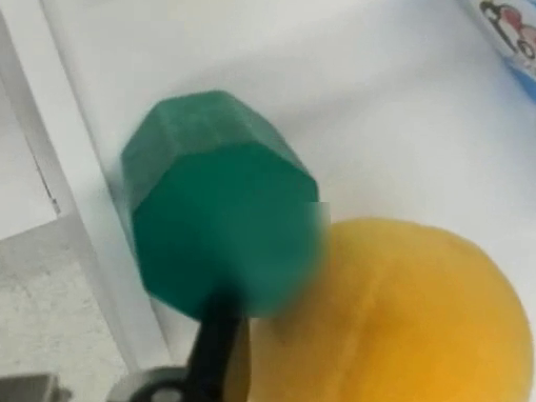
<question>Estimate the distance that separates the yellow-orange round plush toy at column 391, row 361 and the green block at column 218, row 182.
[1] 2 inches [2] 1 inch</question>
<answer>[1]</answer>
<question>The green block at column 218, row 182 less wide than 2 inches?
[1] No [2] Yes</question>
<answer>[2]</answer>
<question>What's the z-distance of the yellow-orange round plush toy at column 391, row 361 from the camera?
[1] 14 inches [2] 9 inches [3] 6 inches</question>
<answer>[3]</answer>
